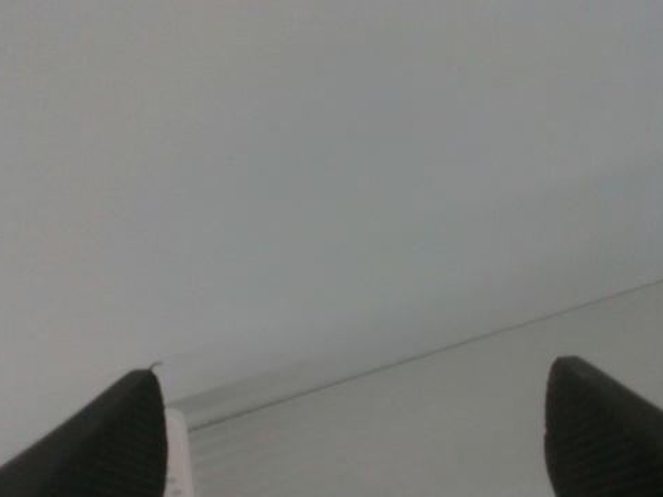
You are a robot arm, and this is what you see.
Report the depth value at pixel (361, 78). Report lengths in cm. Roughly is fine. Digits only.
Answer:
54
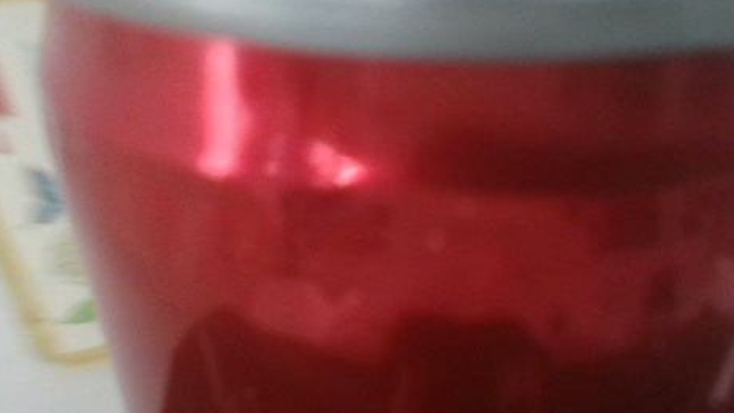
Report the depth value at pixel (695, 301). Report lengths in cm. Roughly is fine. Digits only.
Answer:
22
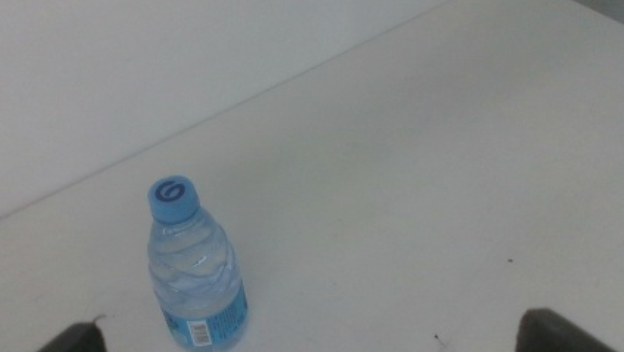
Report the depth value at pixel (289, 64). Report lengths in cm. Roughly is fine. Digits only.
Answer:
78
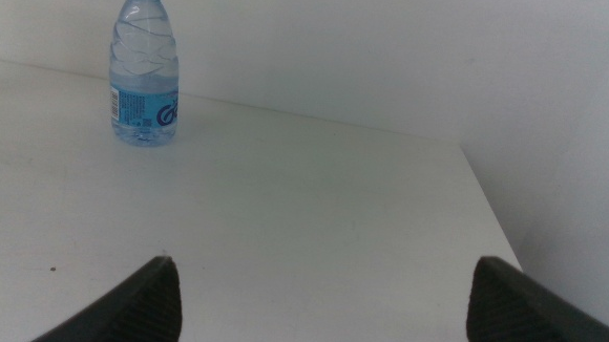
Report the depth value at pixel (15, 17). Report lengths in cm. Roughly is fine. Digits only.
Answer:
60
